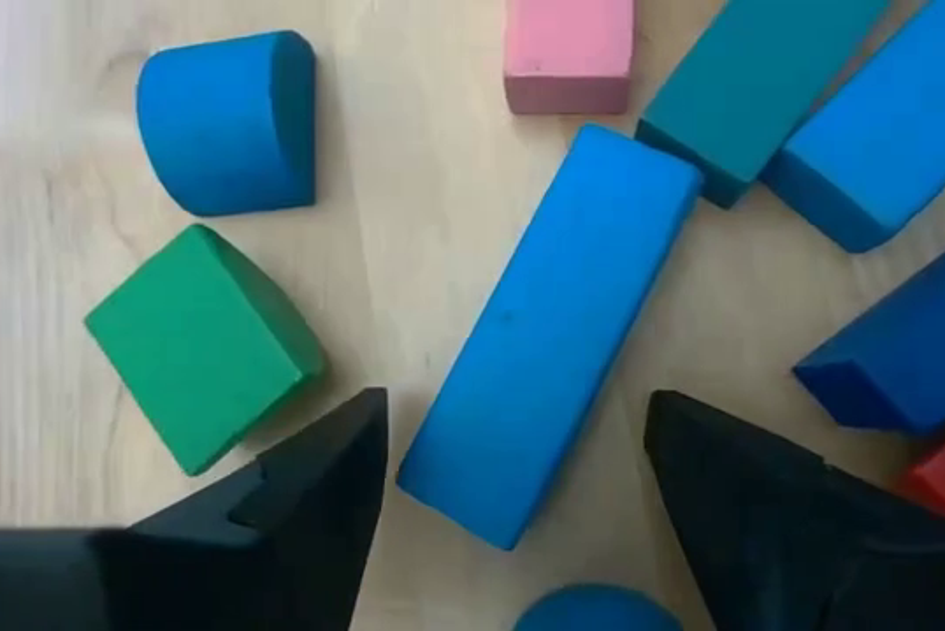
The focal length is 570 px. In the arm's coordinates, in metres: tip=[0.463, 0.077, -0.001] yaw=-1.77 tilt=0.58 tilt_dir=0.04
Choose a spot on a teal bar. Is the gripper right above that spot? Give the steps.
Teal bar: at (750, 79)
Where the gripper would land: (526, 421)
Offset right in the picture ≈ 0.042 m
Offset up in the picture ≈ 0.059 m
Picture right, in the arm's axes = (cos(yaw), sin(yaw)) = (cos(-1.77), sin(-1.77)) = (-0.198, -0.980)
Picture up, in the arm's axes = (-sin(yaw), cos(yaw)) = (0.980, -0.198)
Move = offset right × picture right + offset up × picture up = 0.042 × (-0.198, -0.980) + 0.059 × (0.980, -0.198) = (0.050, -0.053) m
New position = tip + move = (0.463, 0.077) + (0.050, -0.053) = (0.513, 0.024) m
Distance to move = √(0.050² + (-0.053)²) = 0.073 m
Lined up (within 0.02 m)? 0.073 ≥ 0.02, so no
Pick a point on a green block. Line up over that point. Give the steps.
Green block: at (202, 343)
Where the gripper would land: (526, 421)
Offset right in the picture ≈ -0.056 m
Offset up in the picture ≈ 0.013 m
Picture right, in the arm's axes = (cos(yaw), sin(yaw)) = (cos(-1.77), sin(-1.77)) = (-0.198, -0.980)
Picture up, in the arm's axes = (-sin(yaw), cos(yaw)) = (0.980, -0.198)
Move = offset right × picture right + offset up × picture up = -0.056 × (-0.198, -0.980) + 0.013 × (0.980, -0.198) = (0.024, 0.052) m
New position = tip + move = (0.463, 0.077) + (0.024, 0.052) = (0.487, 0.129) m
Distance to move = √(0.024² + 0.052²) = 0.057 m
Lined up already (within 0.02 m)? 0.057 ≥ 0.02, so no
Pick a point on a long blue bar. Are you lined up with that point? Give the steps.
Long blue bar: at (548, 326)
Where the gripper would land: (526, 421)
Offset right in the picture ≈ 0.005 m
Offset up in the picture ≈ 0.015 m
Picture right, in the arm's axes = (cos(yaw), sin(yaw)) = (cos(-1.77), sin(-1.77)) = (-0.198, -0.980)
Picture up, in the arm's axes = (-sin(yaw), cos(yaw)) = (0.980, -0.198)
Move = offset right × picture right + offset up × picture up = 0.005 × (-0.198, -0.980) + 0.015 × (0.980, -0.198) = (0.014, -0.008) m
New position = tip + move = (0.463, 0.077) + (0.014, -0.008) = (0.477, 0.069) m
Distance to move = √(0.014² + (-0.008)²) = 0.016 m
Lined up (within 0.02 m)? 0.016 < 0.02, so yes
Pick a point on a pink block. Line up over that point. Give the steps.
Pink block: at (569, 50)
Where the gripper would land: (526, 421)
Offset right in the picture ≈ 0.011 m
Offset up in the picture ≈ 0.067 m
Picture right, in the arm's axes = (cos(yaw), sin(yaw)) = (cos(-1.77), sin(-1.77)) = (-0.198, -0.980)
Picture up, in the arm's axes = (-sin(yaw), cos(yaw)) = (0.980, -0.198)
Move = offset right × picture right + offset up × picture up = 0.011 × (-0.198, -0.980) + 0.067 × (0.980, -0.198) = (0.063, -0.024) m
New position = tip + move = (0.463, 0.077) + (0.063, -0.024) = (0.526, 0.053) m
Distance to move = √(0.063² + (-0.024)²) = 0.067 m
Lined up already (within 0.02 m)? 0.067 ≥ 0.02, so no
